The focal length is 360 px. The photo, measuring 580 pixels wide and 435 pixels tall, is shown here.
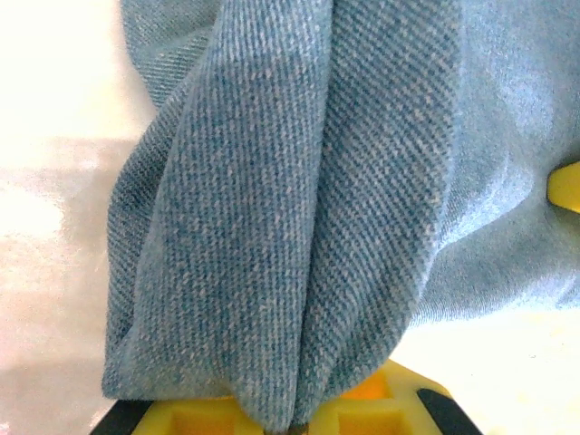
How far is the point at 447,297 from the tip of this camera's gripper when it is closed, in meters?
0.072

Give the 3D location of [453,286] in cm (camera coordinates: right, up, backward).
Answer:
(6.5, -2.5, -13.6)

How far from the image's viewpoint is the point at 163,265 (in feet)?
0.206

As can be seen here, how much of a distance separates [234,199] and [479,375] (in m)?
0.189

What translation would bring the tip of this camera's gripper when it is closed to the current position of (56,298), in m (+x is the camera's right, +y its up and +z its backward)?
(-0.071, 0.010, -0.016)

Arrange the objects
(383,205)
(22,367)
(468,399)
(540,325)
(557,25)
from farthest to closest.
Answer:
(540,325)
(468,399)
(557,25)
(22,367)
(383,205)

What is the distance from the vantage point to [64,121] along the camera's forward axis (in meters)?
0.110

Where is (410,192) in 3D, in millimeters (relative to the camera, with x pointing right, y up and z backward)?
(21, 5, -59)

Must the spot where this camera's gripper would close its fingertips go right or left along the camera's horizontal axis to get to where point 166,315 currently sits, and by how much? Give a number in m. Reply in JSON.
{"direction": "left", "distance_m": 0.021}

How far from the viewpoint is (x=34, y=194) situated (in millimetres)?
107

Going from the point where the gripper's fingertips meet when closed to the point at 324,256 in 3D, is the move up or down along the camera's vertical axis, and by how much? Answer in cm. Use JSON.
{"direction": "up", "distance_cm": 2.8}

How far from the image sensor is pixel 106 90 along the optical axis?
11.5 cm

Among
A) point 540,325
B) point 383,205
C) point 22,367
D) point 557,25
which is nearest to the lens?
point 383,205

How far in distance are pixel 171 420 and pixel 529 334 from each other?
0.220m

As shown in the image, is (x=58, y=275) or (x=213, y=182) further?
(x=58, y=275)

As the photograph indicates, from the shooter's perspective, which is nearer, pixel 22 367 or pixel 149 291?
pixel 149 291

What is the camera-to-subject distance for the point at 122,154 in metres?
0.117

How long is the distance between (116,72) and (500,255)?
165mm

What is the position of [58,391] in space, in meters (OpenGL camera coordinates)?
(-0.070, -0.053, -0.110)

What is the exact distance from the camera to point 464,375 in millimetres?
182

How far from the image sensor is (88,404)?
0.113 meters

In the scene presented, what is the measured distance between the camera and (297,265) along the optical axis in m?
0.060

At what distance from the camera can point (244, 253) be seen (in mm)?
61

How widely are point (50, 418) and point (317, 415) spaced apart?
3.87 inches

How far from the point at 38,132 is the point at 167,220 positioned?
0.075 metres

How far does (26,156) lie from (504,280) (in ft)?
0.589

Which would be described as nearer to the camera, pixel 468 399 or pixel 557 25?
pixel 557 25
